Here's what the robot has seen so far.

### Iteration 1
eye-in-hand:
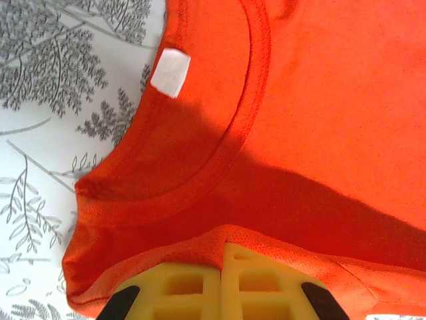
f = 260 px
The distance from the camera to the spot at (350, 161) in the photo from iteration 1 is 22 centimeters.

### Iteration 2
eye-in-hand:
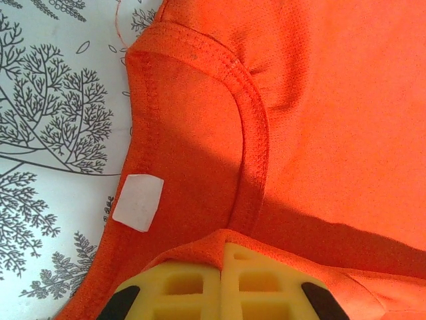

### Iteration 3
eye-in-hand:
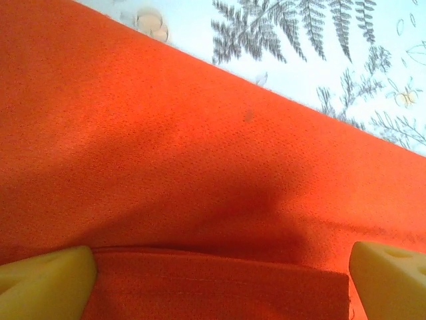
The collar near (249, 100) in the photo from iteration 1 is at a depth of 18 centimeters.
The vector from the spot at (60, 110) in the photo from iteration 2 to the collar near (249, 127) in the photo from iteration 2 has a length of 9 centimeters.
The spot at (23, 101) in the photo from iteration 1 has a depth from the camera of 13 centimeters.
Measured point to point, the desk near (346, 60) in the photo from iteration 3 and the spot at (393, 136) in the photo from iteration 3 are 5 centimeters apart.
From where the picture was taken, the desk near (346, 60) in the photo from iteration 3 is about 15 centimeters away.
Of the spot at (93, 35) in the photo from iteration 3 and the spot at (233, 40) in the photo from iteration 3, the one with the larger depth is the spot at (233, 40) in the photo from iteration 3.
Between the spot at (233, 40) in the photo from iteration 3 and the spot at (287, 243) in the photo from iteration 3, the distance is 10 centimeters.
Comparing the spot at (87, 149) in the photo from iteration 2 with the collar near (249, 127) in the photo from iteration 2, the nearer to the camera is the spot at (87, 149) in the photo from iteration 2.
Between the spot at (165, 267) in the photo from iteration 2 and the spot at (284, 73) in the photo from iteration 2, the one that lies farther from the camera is the spot at (284, 73) in the photo from iteration 2.
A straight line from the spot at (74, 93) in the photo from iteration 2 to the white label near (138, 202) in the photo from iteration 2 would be 6 centimeters long.
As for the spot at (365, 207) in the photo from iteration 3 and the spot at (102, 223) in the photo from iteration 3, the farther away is the spot at (365, 207) in the photo from iteration 3.
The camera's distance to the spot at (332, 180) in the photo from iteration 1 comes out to 22 centimeters.
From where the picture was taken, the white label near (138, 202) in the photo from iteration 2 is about 12 centimeters away.
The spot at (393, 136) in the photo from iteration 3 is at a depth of 15 centimeters.
